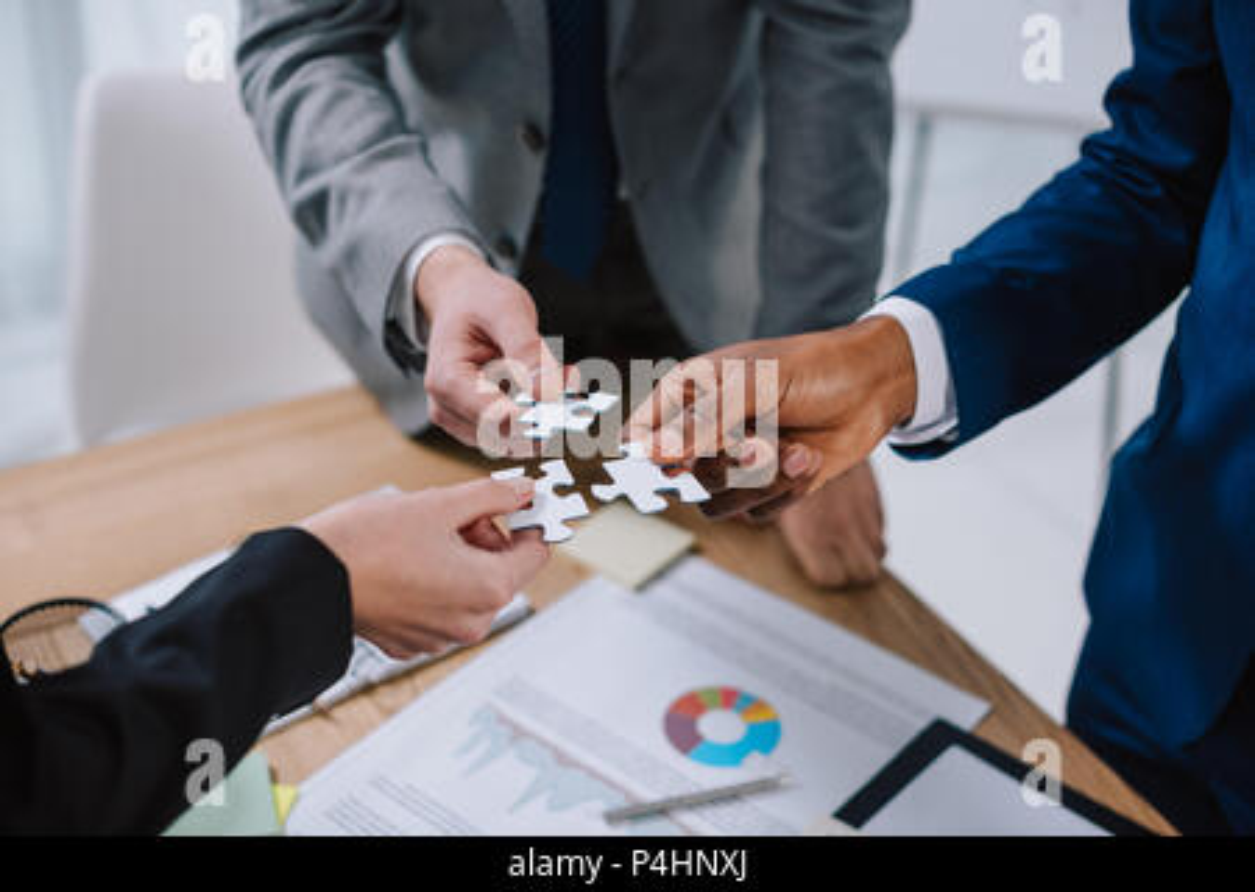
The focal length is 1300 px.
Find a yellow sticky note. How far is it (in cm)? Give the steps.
Location: (628, 544)
Opposite edges: (561, 544), (690, 547)
Apparent size = sqrt((690 - 561)^2 + (547 - 544)^2) = 129 px
Actual size: about 9.3 cm
Depth = focal length * actual size / apparent size = 1300 * 9.3 / 129 = 93.7 cm
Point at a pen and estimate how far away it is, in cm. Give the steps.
Location: (693, 798)
Opposite edges: (606, 818), (787, 779)
Apparent size = sqrt((787 - 606)^2 + (818 - 779)^2) = 185 px
Actual size: about 10.8 cm
Depth = focal length * actual size / apparent size = 1300 * 10.8 / 185 = 75.9 cm
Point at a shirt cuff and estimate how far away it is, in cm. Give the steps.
Location: (927, 374)
Opposite edges: (907, 299), (935, 439)
Apparent size = sqrt((935 - 907)^2 + (439 - 299)^2) = 143 px
Actual size: about 8.4 cm
Depth = focal length * actual size / apparent size = 1300 * 8.4 / 143 = 76.4 cm
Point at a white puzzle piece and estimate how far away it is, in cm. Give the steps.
Location: (645, 483)
Opposite edges: (606, 472), (709, 494)
Apparent size = sqrt((709 - 606)^2 + (494 - 472)^2) = 105 px
Actual size: about 5.0 cm
Depth = focal length * actual size / apparent size = 1300 * 5.0 / 105 = 61.9 cm
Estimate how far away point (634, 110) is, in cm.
81.2
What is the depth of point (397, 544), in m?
0.590
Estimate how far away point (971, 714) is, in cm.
83.1
